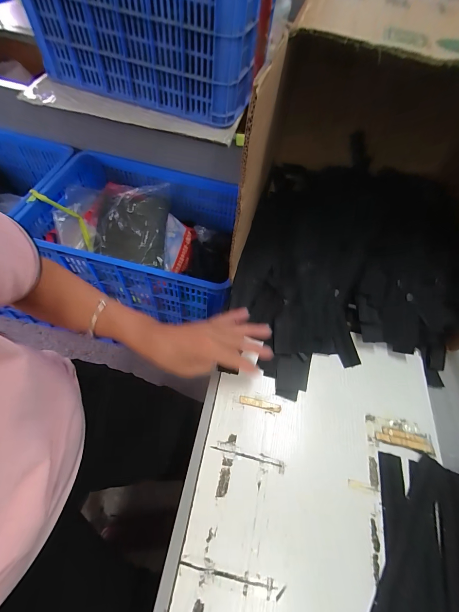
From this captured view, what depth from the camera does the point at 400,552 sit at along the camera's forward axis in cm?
31.7

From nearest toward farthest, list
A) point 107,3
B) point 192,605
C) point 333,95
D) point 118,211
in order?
1. point 192,605
2. point 333,95
3. point 107,3
4. point 118,211

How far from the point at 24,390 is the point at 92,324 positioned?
13.2cm

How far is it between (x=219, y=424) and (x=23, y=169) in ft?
3.758

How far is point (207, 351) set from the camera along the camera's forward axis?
360 millimetres

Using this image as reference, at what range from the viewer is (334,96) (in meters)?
0.555

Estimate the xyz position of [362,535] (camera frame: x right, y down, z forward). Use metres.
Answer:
(0.156, 0.268, 0.323)

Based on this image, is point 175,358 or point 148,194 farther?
point 148,194

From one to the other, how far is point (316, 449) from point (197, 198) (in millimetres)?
804

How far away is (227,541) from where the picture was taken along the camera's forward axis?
310 millimetres

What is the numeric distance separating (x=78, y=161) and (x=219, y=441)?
94.9 cm

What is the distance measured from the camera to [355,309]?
463 mm

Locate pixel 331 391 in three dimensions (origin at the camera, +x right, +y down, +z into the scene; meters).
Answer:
(0.152, 0.126, 0.410)

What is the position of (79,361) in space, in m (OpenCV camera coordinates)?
(-0.271, 0.101, 0.501)

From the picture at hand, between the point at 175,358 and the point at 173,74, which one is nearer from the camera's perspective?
the point at 175,358

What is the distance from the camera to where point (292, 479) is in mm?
346

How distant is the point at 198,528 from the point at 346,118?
31.61 inches

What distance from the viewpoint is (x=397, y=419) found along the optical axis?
1.302 ft

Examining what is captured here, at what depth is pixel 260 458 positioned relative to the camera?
356mm

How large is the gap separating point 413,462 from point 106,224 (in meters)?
0.917

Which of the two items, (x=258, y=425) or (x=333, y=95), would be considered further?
(x=333, y=95)

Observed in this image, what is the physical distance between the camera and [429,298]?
0.451 meters

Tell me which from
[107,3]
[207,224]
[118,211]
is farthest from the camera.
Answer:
[207,224]
